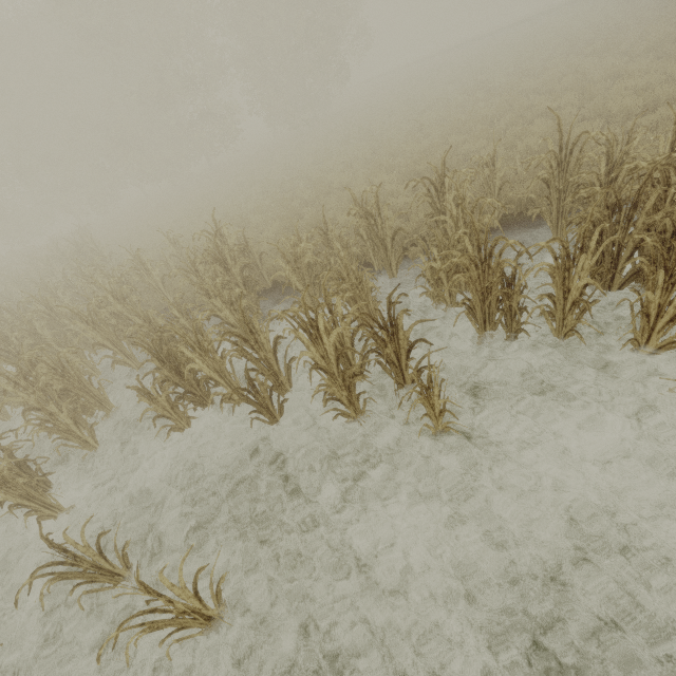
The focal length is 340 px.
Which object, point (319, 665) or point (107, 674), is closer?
point (319, 665)

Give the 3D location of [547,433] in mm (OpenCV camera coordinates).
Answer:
(2376, 1083, 3830)

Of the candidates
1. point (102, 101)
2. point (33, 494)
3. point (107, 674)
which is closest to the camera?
point (107, 674)

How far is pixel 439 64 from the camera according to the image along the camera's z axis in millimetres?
30375

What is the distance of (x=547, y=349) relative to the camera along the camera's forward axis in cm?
460

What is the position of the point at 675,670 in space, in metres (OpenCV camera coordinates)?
(2.42, 2.38, 2.42)

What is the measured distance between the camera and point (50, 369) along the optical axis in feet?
20.5

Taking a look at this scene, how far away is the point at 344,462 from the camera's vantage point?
172 inches

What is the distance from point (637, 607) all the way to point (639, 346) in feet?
8.53

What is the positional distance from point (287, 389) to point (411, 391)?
2143 millimetres

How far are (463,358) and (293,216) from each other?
27.4 feet

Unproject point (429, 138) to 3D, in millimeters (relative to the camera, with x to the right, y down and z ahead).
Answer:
(3514, -7658, 13000)

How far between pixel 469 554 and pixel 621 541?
4.28 feet

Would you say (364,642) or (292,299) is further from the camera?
(292,299)

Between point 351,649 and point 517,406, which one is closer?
point 351,649

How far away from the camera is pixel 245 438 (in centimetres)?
519

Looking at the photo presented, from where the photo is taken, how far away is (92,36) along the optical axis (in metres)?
18.6

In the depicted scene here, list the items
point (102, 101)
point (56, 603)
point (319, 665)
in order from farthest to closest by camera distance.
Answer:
point (102, 101) → point (56, 603) → point (319, 665)

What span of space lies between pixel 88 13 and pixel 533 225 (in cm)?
2896

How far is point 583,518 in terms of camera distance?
10.5 feet

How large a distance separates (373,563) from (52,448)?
6824mm

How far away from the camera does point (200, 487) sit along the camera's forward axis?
15.8 ft
